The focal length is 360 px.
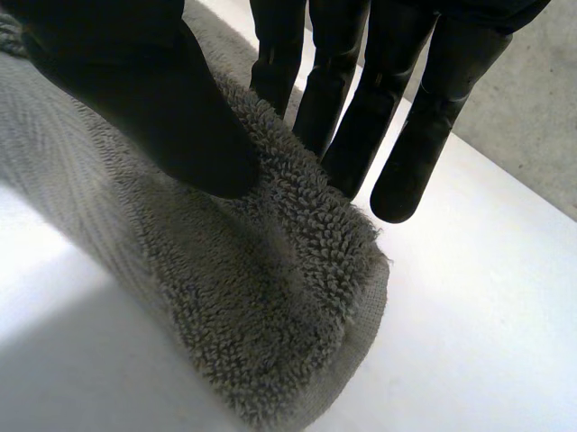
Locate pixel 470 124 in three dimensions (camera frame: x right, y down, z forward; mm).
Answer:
(290, -139, 554)

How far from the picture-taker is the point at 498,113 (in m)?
0.530

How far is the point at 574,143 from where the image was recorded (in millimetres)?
497

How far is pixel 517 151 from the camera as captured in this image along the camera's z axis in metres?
0.535

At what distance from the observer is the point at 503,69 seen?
0.508 m

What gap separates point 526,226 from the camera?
447 millimetres

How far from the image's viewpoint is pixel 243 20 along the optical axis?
0.509 meters

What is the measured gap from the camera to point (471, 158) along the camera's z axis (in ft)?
1.720

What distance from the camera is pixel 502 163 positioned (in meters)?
0.549

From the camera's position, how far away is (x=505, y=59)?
1.651ft

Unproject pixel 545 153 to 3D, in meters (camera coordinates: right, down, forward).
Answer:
(0.384, -0.088, 0.518)

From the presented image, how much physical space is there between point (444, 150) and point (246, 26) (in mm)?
330

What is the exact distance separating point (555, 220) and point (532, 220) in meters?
0.070

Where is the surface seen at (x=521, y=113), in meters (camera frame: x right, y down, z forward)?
(0.346, -0.146, 0.516)
